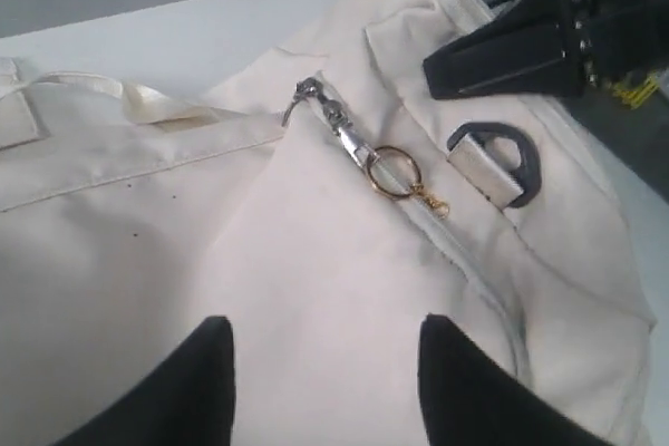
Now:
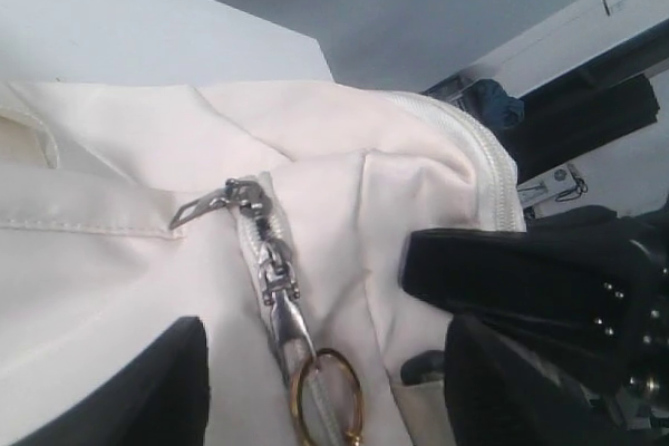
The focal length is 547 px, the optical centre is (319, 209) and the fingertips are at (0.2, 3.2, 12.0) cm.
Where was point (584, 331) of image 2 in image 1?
[552, 63]
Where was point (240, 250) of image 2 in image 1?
[315, 116]
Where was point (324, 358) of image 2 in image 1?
[383, 151]
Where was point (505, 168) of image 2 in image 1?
out of view
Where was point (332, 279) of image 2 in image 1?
[374, 109]
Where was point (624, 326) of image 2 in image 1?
[569, 44]
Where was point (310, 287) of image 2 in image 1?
[362, 119]
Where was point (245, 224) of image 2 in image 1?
[313, 102]
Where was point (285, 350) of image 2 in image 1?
[356, 154]
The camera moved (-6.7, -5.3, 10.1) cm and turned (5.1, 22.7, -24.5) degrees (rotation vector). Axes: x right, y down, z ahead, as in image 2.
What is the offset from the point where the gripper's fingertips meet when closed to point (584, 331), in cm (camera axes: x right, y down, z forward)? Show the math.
In image 1: (552, 63)
Lens distortion: small
Corrected for the turn = (552, 63) rotated by (-5.1, -22.7, 24.5) degrees = (352, 179)
Parallax in x = 352 - 584 = -232 px
Pixels from centre = 352 - 319 = 33 px
Depth = (focal length * move right - pixels from centre * move ahead) / parallax = (547 * (-6.7) - 33 * 10.1) / (-232) = (-3664.9 - 333.3) / (-232) = -3998.2 / (-232) = 17.2 cm
Right of the camera = (x - centre x) * depth / focal length = (584 - 319) * 17.2 / 547 = 8.3 cm
Down from the camera = (y - centre y) * depth / focal length = (331 - 209) * 17.2 / 547 = 3.8 cm
From the fingertips = (right, down, depth) - fingertips = (8.3, 3.8, 17.2) - (0.2, 3.2, 12.0) = (8.1, 0.6, 5.2) cm
Between the fingers? no
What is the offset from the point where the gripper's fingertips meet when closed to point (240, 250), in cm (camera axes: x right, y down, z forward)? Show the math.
In image 1: (315, 116)
Lens distortion: small
Corrected for the turn = (315, 116) rotated by (-5.1, -22.7, 24.5) degrees = (127, 119)
Parallax in y = 119 - 250 = -131 px
Pixels from centre = 119 - 209 = -90 px
Depth = (focal length * move down - pixels from centre * move ahead) / parallax = (547 * (-5.3) - (-90) * 10.1) / (-131) = (-2899.1 - (-909)) / (-131) = -1990.1 / (-131) = 15.2 cm
Right of the camera = (x - centre x) * depth / focal length = (240 - 319) * 15.2 / 547 = -2.2 cm
Down from the camera = (y - centre y) * depth / focal length = (250 - 209) * 15.2 / 547 = 1.1 cm
From the fingertips = (right, down, depth) - fingertips = (-2.2, 1.1, 15.2) - (0.2, 3.2, 12.0) = (-2.4, -2.1, 3.2) cm
Between the fingers? no
